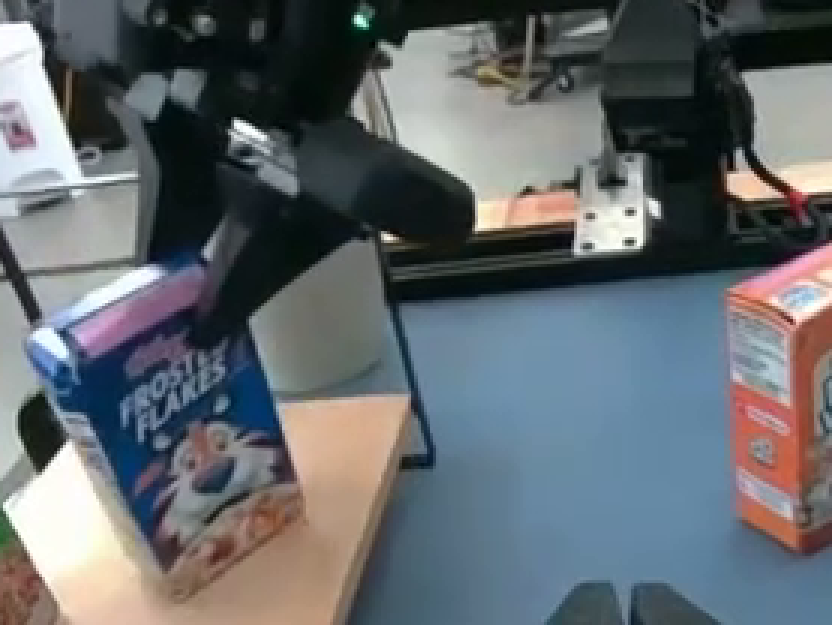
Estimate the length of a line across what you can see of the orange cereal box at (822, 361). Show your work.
Actual size ≈ 13.1 cm
Edges: (822, 247), (822, 545)
Apparent size = 545 − 247 = 298 px
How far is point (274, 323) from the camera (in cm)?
59.0
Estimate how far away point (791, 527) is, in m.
0.43
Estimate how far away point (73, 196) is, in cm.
355.4
